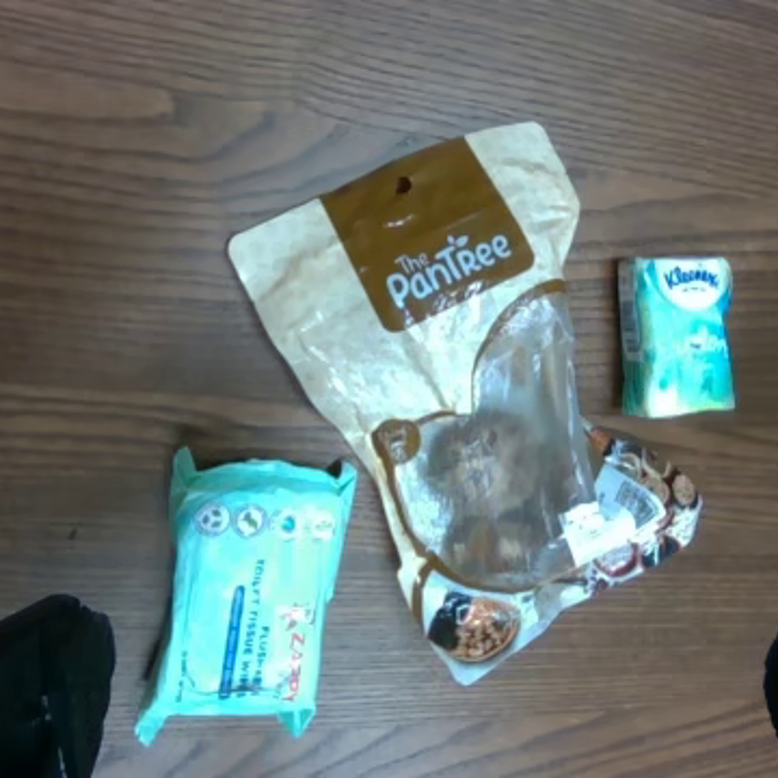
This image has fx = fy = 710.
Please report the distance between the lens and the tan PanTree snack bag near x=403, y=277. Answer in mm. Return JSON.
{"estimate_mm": 285}
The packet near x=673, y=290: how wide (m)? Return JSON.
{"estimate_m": 0.047}
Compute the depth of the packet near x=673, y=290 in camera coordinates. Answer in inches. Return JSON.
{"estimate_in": 12.7}
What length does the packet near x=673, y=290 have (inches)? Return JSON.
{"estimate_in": 2.8}
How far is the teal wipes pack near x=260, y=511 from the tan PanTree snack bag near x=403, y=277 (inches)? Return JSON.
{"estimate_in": 4.5}
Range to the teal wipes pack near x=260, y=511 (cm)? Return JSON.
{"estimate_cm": 29.3}
